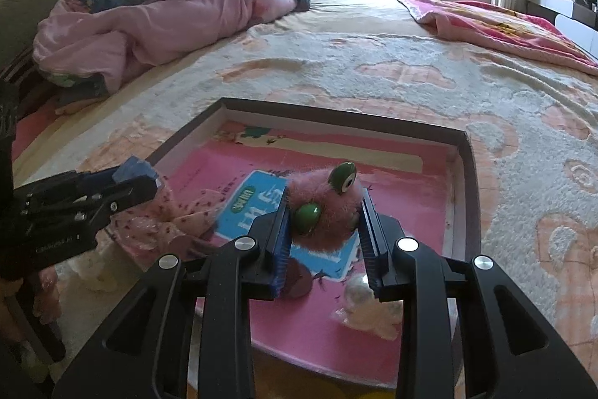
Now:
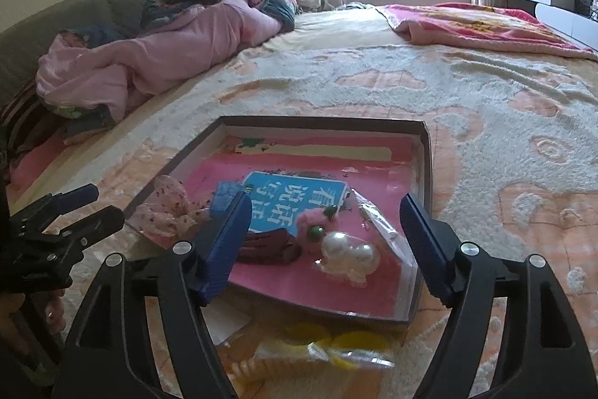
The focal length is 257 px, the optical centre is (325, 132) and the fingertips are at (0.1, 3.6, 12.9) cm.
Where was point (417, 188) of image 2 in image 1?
[453, 211]
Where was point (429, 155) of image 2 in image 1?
[476, 176]
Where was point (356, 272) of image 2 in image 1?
[387, 327]
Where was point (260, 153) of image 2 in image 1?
[265, 147]
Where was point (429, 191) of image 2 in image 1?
[474, 219]
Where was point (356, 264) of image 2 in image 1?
[387, 318]
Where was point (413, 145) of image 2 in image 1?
[449, 157]
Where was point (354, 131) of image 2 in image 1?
[379, 132]
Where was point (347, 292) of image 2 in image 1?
[375, 353]
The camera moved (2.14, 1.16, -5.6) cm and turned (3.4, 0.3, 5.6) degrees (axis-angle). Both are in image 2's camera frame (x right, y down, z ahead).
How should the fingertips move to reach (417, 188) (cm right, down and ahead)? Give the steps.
In image 1: (453, 211)
Lens distortion: too large to triangulate
Depth ≈ 24.6 cm
Right of the camera ≈ 9.4 cm
Down from the camera ≈ 5.7 cm
From the fingertips = (right, down, depth) - fingertips = (9.4, 5.7, 24.6) - (0.1, 3.6, 12.9) = (9.3, 2.1, 11.7) cm
If I closed now, would that point be between the fingertips? no
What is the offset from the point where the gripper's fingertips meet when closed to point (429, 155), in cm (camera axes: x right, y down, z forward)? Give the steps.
In image 1: (476, 176)
Lens distortion: too large to triangulate
Depth ≈ 23.0 cm
Right of the camera ≈ 10.0 cm
Down from the camera ≈ 2.2 cm
From the fingertips = (right, down, depth) - fingertips = (10.0, 2.2, 23.0) - (0.1, 3.6, 12.9) = (9.9, -1.4, 10.1) cm
If I closed now, would that point be between the fingertips? no
